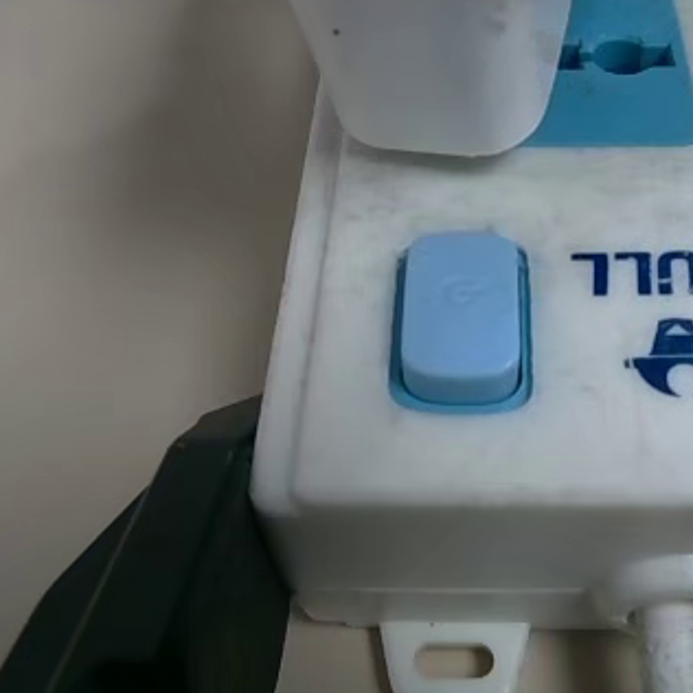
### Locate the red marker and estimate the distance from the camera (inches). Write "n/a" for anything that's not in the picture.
n/a

### At what distance from the camera does the blue switch appear? Write "n/a" for anything that's not in the picture.
From where the picture was taken, the blue switch is about 3.2 inches away.

